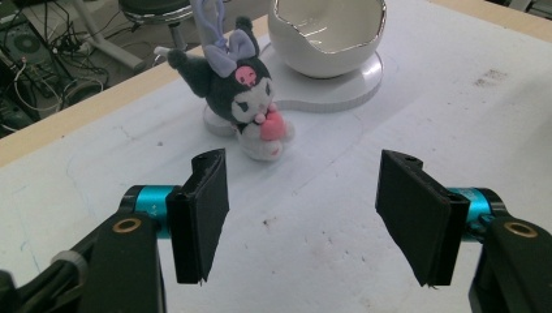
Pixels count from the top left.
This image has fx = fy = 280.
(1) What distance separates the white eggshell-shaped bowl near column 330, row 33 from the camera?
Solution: 37.1cm
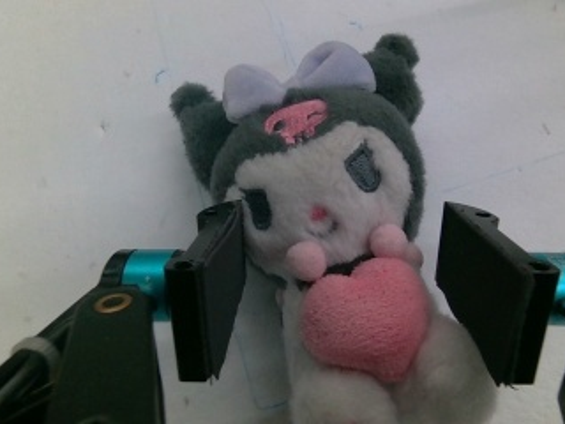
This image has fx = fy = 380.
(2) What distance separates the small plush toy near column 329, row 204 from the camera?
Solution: 9.1cm
